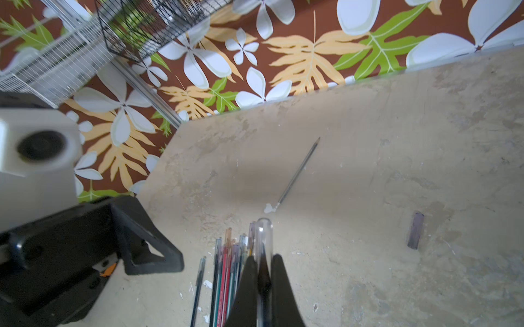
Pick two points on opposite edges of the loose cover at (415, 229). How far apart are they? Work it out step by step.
Actual size ~ 4.9 cm
Opposite edges: (411, 248), (420, 212)
Size in the image = sqrt((420 - 411)**2 + (248 - 212)**2) = 37 px
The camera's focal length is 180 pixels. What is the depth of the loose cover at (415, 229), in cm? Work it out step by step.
Depth = focal length * actual size / size in the image = 180 * 4.9 / 37 = 23.8 cm
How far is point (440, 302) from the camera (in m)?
0.21
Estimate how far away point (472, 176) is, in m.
0.26
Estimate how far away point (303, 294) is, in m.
0.28
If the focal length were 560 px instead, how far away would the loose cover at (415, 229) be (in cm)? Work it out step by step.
Depth = focal length * actual size / size in the image = 560 * 4.9 / 37 = 74.2 cm
